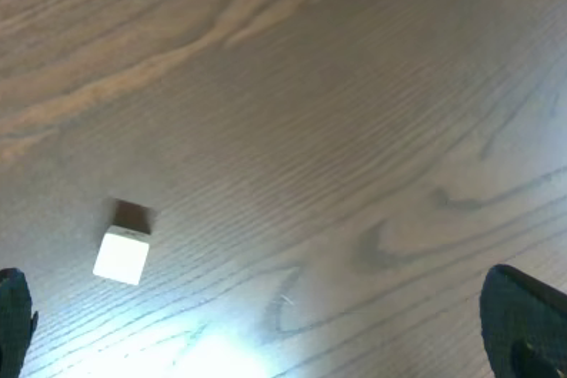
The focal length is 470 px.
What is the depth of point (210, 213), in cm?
35.3
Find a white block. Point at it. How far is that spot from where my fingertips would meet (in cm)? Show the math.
Where the fingertips would meet: pixel (247, 303), depth: about 9.5 cm
White block: pixel (117, 264), depth: about 31.3 cm
Forward = object depth - fingertip depth = 31.3 - 9.5 = 21.8 cm
Right of the fingertips: about -8.8 cm
Down from the fingertips: about 5.4 cm
Distance = sqrt(forward^2 + right^2 + down^2) = sqrt(21.8^2 + (-8.8)^2 + 5.4^2) = 24.1 cm
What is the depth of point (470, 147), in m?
0.386
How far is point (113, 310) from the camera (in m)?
0.342
